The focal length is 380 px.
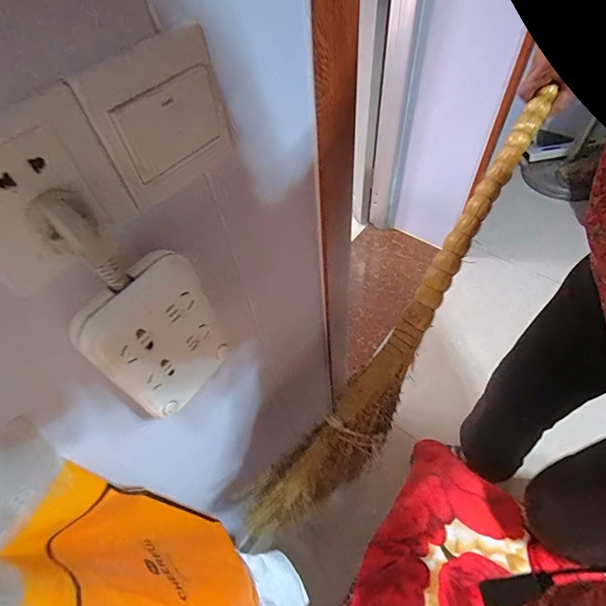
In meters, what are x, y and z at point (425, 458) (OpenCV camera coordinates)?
(0.238, 0.303, 0.739)

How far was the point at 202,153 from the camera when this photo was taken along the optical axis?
0.267 metres

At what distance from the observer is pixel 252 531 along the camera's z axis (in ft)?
1.655

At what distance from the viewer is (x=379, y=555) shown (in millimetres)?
618

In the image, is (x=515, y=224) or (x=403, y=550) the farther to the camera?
(x=515, y=224)

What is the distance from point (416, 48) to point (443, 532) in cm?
118.8

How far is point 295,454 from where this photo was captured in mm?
543

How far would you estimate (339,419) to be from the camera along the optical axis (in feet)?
1.830

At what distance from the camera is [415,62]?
3.621 ft

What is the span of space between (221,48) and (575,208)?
1740mm

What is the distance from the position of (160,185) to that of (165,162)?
0.015m

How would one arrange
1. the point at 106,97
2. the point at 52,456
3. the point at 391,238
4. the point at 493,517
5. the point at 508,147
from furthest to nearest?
the point at 391,238 → the point at 493,517 → the point at 508,147 → the point at 52,456 → the point at 106,97

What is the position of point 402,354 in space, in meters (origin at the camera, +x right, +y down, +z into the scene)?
(0.154, 0.081, 0.590)

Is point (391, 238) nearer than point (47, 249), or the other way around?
point (47, 249)

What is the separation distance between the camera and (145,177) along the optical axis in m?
0.242

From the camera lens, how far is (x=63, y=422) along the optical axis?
0.977ft

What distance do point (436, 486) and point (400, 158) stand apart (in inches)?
43.49

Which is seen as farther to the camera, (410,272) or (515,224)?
(515,224)

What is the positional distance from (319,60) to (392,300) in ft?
3.665

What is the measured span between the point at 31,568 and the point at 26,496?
49 millimetres

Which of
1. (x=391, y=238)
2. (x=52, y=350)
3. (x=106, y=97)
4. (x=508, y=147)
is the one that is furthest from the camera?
(x=391, y=238)

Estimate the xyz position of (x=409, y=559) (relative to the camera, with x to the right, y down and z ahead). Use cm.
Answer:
(16.8, 40.4, 60.0)

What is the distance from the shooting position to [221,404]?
0.519 m
